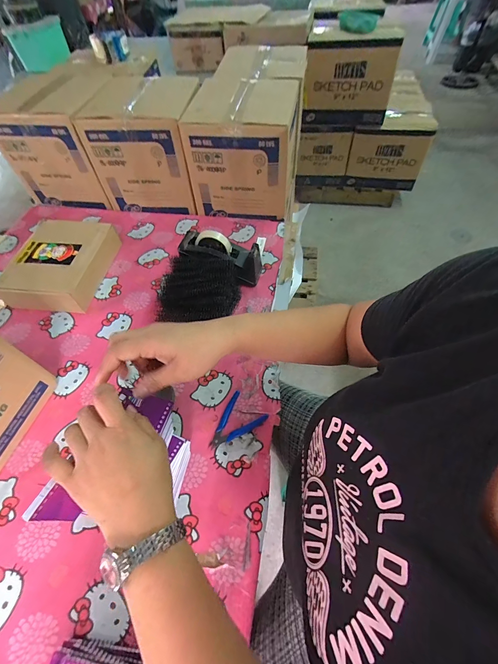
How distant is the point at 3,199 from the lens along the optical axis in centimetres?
138.8

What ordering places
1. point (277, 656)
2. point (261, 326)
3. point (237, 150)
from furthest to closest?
1. point (237, 150)
2. point (277, 656)
3. point (261, 326)

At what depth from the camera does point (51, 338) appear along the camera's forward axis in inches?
27.63

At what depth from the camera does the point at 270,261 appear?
822 mm

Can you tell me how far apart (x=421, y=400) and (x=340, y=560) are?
14.9 cm

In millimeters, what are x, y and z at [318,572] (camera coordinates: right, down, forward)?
(61, 212, 247)

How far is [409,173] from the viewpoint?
188.2 centimetres

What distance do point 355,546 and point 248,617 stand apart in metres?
0.30

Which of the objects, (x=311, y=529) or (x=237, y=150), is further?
(x=237, y=150)

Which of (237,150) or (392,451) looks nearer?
(392,451)

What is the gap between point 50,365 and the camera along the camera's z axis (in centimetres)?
65.9

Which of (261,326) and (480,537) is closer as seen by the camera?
(480,537)

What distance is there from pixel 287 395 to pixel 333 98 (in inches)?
67.48

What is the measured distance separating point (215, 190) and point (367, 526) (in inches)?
34.51

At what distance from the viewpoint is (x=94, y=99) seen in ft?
3.05

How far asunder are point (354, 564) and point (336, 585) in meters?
0.02

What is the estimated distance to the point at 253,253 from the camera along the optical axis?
71.7 centimetres

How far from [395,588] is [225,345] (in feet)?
0.81

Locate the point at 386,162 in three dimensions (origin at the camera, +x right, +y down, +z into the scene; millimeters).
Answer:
(848, -1035, 1826)

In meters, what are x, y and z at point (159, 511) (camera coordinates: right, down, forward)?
(-0.077, 0.154, 0.245)

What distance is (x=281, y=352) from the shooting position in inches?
15.67

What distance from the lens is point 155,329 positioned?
0.32 metres

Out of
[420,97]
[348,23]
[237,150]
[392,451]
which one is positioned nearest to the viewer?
[392,451]
